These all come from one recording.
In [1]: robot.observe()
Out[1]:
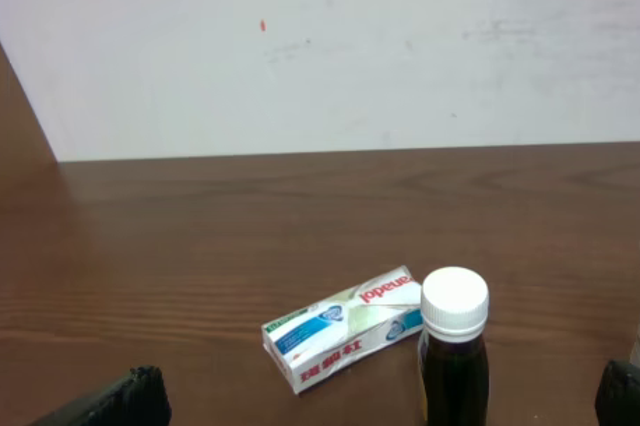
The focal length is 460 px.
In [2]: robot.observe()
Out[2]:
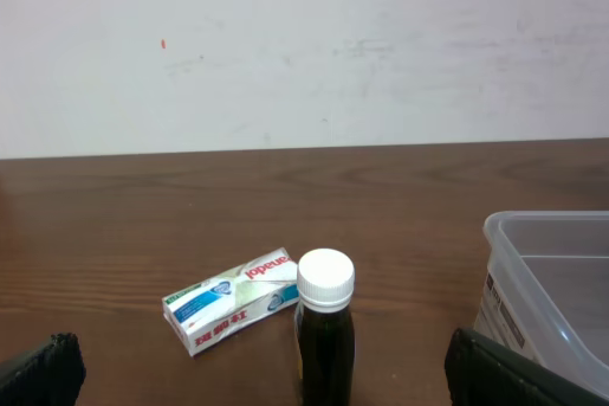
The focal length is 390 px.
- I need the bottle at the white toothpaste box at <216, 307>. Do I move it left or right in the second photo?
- left
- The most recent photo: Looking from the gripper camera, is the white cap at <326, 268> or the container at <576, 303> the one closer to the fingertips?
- the white cap
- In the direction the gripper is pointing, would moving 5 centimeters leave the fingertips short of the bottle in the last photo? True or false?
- true
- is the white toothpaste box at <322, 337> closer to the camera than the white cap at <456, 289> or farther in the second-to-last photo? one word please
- farther
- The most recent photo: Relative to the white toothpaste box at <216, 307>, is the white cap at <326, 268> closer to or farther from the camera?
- closer
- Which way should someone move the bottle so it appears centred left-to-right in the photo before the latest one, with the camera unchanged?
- left
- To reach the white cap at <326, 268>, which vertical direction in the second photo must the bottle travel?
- up
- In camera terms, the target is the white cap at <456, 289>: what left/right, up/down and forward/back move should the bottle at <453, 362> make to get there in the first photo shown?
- 0.0 centimeters to the right, 3.3 centimeters up, 0.4 centimeters back
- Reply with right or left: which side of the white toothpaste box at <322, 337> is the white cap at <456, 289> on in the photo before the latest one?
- right
